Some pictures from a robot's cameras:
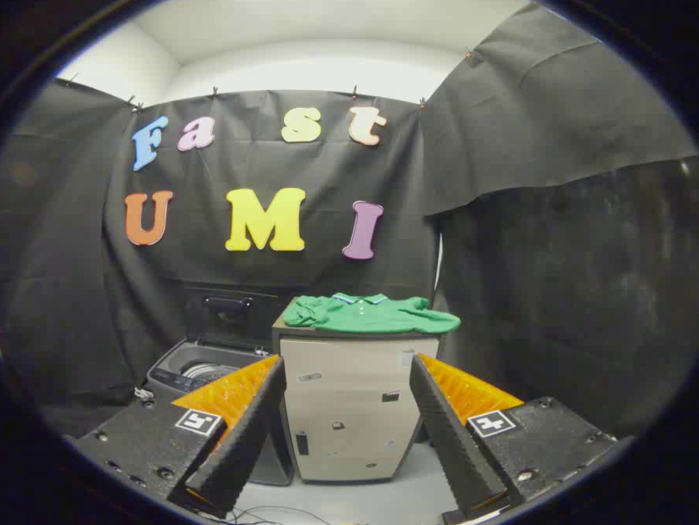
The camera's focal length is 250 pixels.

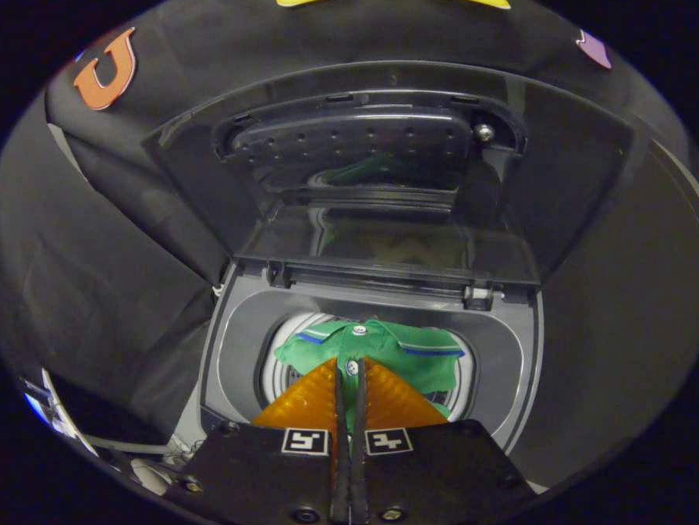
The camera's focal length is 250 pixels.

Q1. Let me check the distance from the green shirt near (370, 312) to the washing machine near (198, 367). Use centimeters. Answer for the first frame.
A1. 57.3

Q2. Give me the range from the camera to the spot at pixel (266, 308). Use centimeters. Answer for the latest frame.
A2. 25.1

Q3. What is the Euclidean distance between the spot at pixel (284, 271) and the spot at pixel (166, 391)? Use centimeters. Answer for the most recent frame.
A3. 106.8

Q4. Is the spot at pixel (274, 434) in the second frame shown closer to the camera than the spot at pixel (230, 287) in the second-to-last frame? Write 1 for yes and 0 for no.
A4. 1

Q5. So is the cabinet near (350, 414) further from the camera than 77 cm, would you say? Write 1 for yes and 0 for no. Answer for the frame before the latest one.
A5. 0

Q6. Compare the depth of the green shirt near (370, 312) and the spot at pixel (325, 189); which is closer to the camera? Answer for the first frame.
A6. green shirt near (370, 312)

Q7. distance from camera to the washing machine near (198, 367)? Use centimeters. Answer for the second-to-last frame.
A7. 61.3

